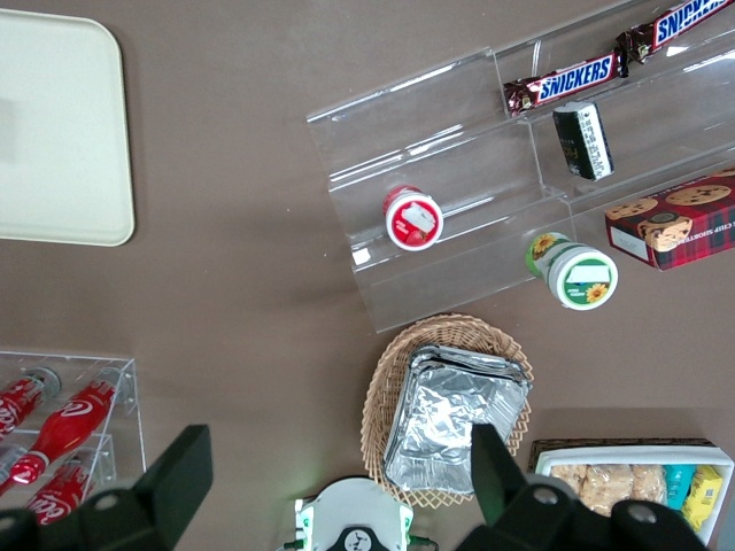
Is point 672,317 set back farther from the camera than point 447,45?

Yes

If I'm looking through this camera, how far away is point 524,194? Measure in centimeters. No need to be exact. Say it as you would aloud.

Fifty-nine centimetres

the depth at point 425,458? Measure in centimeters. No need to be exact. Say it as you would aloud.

Fifty-nine centimetres

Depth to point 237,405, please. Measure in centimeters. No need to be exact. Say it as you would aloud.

Sixty-six centimetres

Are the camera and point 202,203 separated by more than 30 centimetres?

Yes

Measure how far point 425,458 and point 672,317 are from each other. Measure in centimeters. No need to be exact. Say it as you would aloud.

Forty centimetres

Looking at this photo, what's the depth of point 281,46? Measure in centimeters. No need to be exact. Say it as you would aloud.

Fifty-two centimetres

